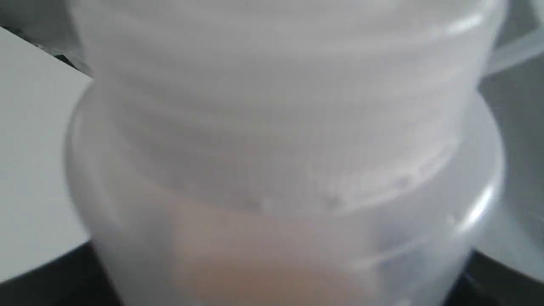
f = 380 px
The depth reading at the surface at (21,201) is 48 cm.
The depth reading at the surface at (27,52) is 74 cm.
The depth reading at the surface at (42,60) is 73 cm.
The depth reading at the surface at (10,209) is 47 cm.
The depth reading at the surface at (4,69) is 68 cm.
